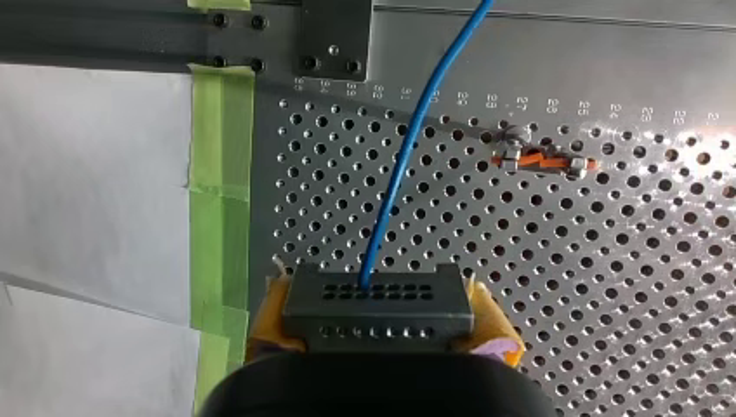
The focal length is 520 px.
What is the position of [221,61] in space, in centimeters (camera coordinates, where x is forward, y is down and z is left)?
(39.2, -12.1, 11.1)

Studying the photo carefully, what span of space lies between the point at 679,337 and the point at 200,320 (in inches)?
14.55

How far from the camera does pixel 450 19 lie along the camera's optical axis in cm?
35.6

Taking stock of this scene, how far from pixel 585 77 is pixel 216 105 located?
26.6 cm

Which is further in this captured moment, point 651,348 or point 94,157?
point 94,157

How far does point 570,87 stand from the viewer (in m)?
0.350

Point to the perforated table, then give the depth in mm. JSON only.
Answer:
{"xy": [608, 287], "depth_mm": 373}

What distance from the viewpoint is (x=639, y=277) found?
0.367 metres

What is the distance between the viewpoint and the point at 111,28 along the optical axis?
1.349ft

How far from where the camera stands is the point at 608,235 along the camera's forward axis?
36.5 cm

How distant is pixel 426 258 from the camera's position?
0.395 meters

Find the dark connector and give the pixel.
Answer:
(377, 304)

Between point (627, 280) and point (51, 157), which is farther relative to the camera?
point (51, 157)

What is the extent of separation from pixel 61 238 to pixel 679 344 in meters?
0.502

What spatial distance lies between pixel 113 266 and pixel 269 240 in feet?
0.482

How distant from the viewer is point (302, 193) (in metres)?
0.402

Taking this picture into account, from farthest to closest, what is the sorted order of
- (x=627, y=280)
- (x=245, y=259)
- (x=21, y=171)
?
1. (x=21, y=171)
2. (x=245, y=259)
3. (x=627, y=280)

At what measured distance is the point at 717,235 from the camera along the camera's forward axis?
0.352 meters

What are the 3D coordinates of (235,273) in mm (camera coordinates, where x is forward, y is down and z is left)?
(428, 41, 110)
